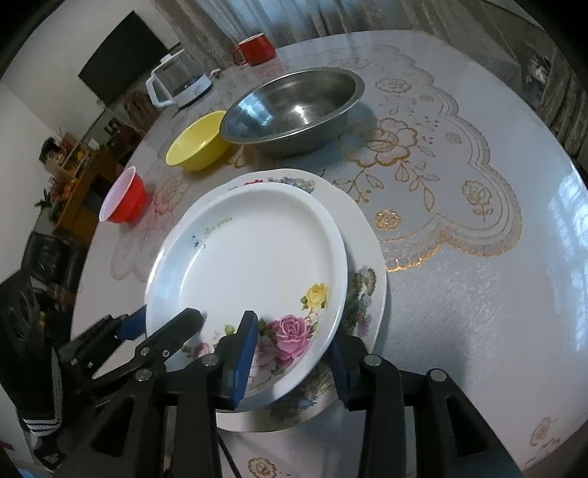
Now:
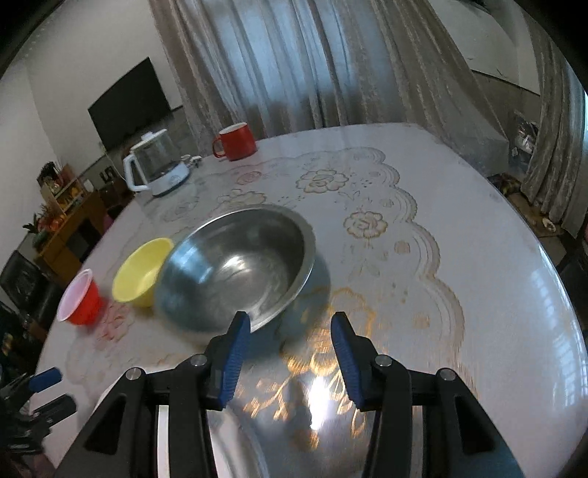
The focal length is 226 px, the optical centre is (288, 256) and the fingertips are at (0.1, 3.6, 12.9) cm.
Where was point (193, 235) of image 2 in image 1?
[256, 91]
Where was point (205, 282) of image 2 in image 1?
[268, 125]
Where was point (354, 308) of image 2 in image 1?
[399, 129]
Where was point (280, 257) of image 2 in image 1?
[333, 104]
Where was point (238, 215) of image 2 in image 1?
[296, 75]
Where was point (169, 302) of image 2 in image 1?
[242, 130]
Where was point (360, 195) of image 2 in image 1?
[384, 70]
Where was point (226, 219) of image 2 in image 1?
[286, 79]
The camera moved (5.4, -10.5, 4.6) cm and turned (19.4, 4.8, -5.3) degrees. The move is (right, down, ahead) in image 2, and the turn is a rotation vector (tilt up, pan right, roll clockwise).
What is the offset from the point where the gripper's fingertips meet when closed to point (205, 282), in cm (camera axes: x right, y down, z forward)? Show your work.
Same point in image 1: (268, 125)
Lens distortion: too large to triangulate
Depth by eye ≈ 25.5 cm
Right of the camera ≈ -9.9 cm
Down from the camera ≈ 3.1 cm
From the fingertips = (right, down, depth) - fingertips = (-9.9, 3.1, 25.5) - (0.1, 3.6, 12.9) = (-10.0, -0.5, 12.6) cm
Would the fingertips close on that exact spot? no
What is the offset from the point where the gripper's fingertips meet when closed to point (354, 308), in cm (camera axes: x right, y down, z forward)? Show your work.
Same point in image 1: (399, 129)
Lens distortion: too large to triangulate
Depth by eye ≈ 20.2 cm
Right of the camera ≈ 6.2 cm
Down from the camera ≈ 4.8 cm
From the fingertips = (right, down, depth) - fingertips = (6.2, 4.8, 20.2) - (0.1, 3.6, 12.9) = (6.1, 1.2, 7.3) cm
Would the fingertips close on that exact spot? no
